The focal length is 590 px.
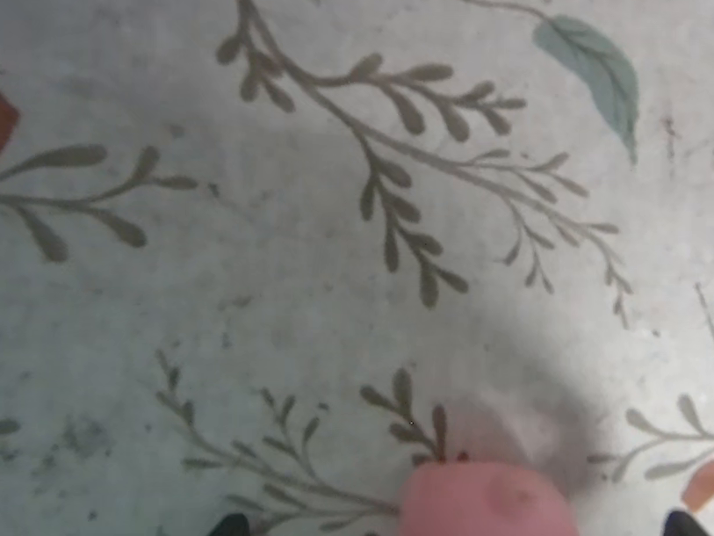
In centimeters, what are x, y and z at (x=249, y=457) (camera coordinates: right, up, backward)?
(-1.6, -2.8, -10.4)

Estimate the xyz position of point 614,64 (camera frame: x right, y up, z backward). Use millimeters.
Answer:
(43, 32, -91)

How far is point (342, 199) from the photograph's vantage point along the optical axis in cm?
9.5

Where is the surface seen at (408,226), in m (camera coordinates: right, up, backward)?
(0.009, 0.007, -0.096)

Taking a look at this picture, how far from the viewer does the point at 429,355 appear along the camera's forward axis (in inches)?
3.99

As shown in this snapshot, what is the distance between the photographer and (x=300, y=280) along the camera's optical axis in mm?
98

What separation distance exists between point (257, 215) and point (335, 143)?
0.016 meters

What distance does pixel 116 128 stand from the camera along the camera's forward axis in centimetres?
9.2

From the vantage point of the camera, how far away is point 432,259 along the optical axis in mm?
98

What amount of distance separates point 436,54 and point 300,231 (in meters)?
0.034

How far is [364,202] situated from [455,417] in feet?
0.126

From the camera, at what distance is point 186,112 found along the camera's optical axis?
0.301ft

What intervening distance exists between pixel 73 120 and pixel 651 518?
4.63 inches

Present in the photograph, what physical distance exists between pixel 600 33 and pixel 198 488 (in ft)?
0.314

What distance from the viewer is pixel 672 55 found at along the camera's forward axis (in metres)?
0.091

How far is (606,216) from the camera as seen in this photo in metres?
0.097

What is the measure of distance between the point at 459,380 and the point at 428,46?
0.172 feet

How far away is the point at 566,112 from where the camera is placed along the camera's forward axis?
0.093 m
